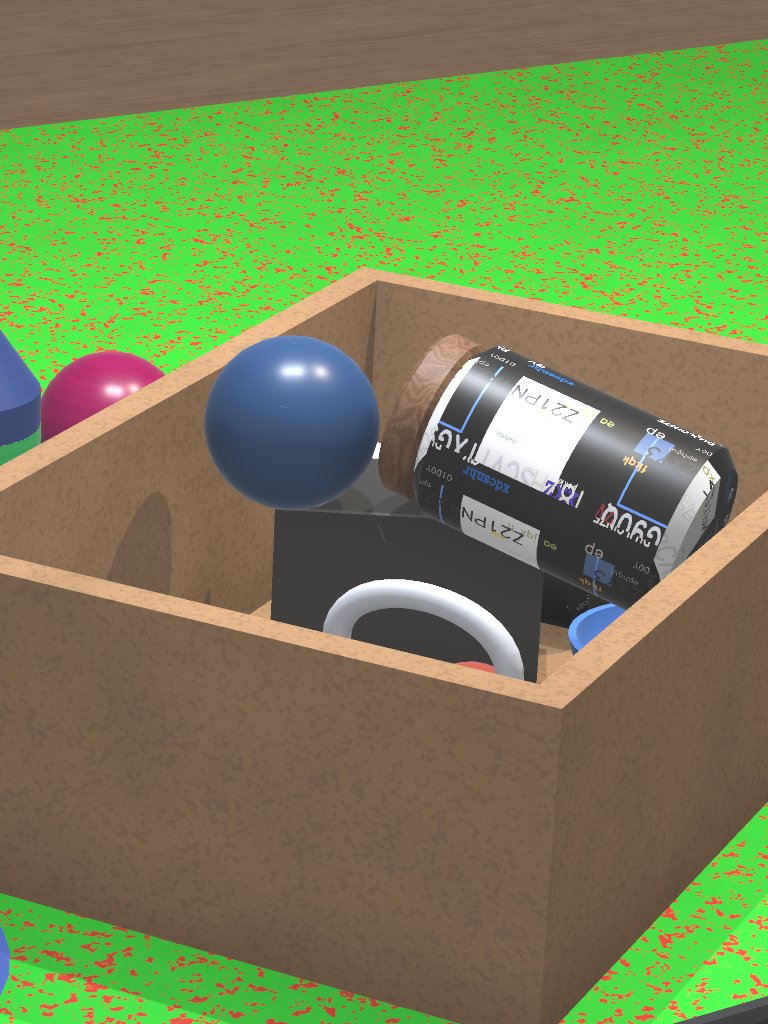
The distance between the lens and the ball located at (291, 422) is 4 ft.
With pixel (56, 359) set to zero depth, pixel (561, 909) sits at -2 ft.
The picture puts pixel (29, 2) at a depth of 19 ft.
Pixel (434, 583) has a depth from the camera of 5 ft.
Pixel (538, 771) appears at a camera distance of 4 ft.
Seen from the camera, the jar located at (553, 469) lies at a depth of 4 ft.
